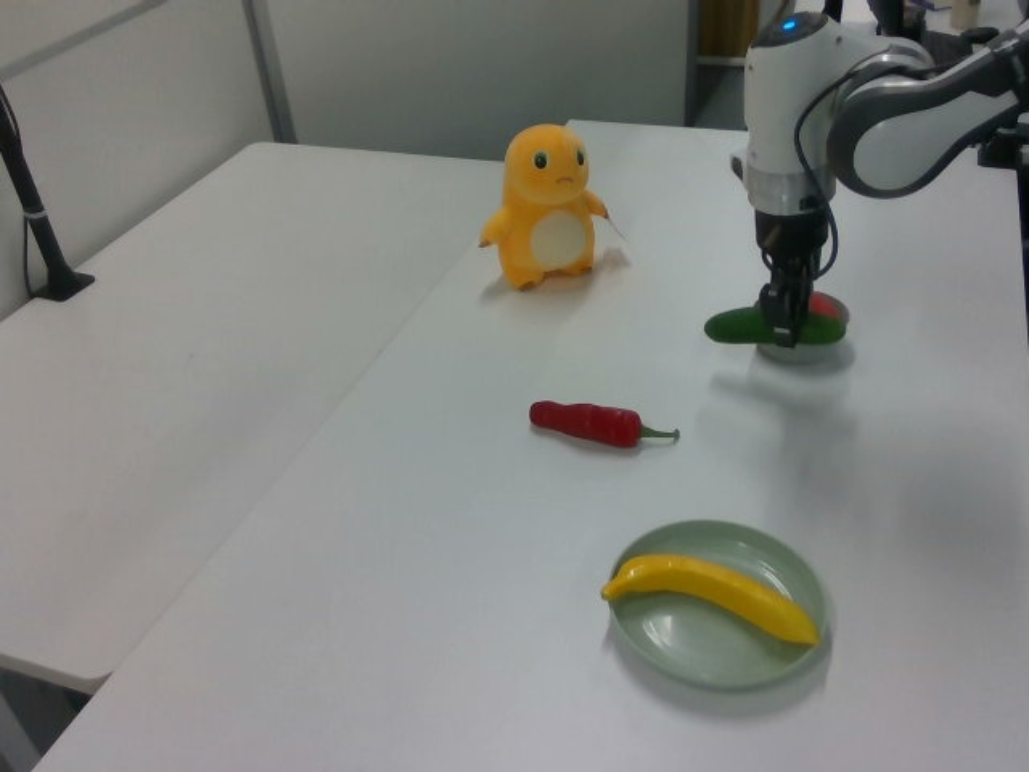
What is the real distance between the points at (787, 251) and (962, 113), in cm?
24.4
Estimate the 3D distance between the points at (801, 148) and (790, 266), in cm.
13.7
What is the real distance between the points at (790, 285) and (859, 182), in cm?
20.1
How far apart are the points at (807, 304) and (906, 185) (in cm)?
28.3
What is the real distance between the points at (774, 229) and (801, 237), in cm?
2.9
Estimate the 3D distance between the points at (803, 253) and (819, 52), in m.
0.212
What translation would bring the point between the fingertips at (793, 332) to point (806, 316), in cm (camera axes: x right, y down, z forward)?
1.6, -1.9, 0.4
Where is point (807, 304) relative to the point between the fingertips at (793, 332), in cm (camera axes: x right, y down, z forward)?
1.5, -3.1, -0.7
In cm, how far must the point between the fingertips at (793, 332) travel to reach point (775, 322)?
7.3
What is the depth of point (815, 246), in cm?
102.4
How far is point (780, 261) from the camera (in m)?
1.036
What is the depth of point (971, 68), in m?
0.801
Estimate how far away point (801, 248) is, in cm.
102.1
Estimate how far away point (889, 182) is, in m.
0.853
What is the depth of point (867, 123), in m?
0.835
